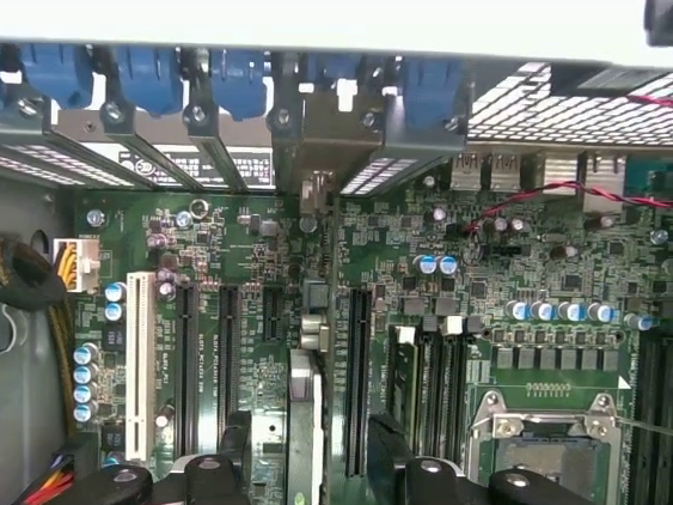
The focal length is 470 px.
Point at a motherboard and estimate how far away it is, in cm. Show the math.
Location: (490, 329)
Edge pixels: (76, 380), (638, 351)
Apparent span = √((638 − 76)² + (380 − 351)²) = 563 px
True span ≈ 27.1 cm
Distance from the camera = focal length × true span ÷ apparent span = 470 × 27.1 ÷ 563 = 22.6 cm
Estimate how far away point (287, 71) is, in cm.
10.9
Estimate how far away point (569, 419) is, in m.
0.221
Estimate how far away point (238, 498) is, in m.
0.089
